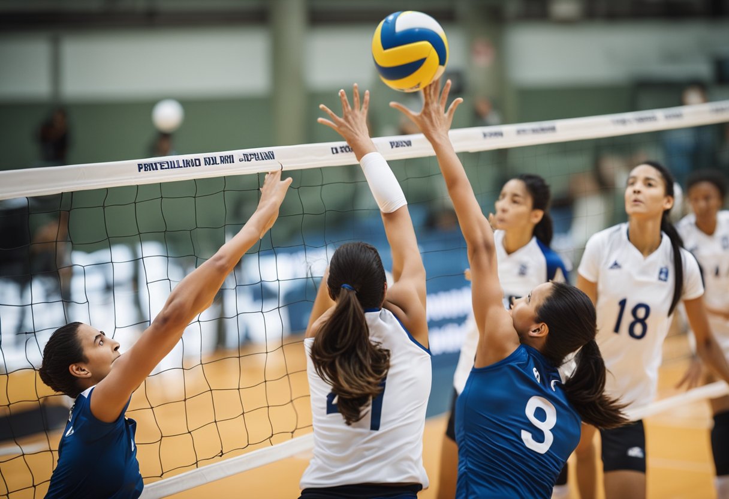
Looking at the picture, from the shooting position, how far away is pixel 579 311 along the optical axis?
8.19 ft

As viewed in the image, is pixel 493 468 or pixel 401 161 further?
pixel 401 161

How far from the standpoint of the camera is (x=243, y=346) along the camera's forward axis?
376 inches

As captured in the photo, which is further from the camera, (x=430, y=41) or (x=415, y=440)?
(x=430, y=41)

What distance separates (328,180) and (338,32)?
9.93ft

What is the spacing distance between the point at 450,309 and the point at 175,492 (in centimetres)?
543

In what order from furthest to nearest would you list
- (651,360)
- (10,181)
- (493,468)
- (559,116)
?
(559,116), (651,360), (10,181), (493,468)

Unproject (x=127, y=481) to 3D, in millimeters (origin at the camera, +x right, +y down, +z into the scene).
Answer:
(-855, 839, 2564)

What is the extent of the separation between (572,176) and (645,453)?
8948 millimetres

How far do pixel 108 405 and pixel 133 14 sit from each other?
1093 cm

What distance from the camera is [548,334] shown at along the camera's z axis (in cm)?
255

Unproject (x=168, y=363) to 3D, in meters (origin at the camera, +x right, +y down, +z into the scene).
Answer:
(-2.37, 1.37, 8.58)

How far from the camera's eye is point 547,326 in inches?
99.7

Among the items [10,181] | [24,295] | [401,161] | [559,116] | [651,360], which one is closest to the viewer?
[10,181]

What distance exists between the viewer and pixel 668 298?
376 centimetres

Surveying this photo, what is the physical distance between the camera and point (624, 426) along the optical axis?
3.60 meters

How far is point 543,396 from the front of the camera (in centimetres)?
249

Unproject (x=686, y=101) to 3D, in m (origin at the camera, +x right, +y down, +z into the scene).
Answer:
(4.07, -1.88, 8.98)

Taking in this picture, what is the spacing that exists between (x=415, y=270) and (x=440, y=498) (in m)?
1.85

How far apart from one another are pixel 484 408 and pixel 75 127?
10.9 m

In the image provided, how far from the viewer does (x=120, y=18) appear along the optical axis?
11820 millimetres

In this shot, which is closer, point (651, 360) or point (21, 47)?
point (651, 360)

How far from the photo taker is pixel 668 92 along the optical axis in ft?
47.6
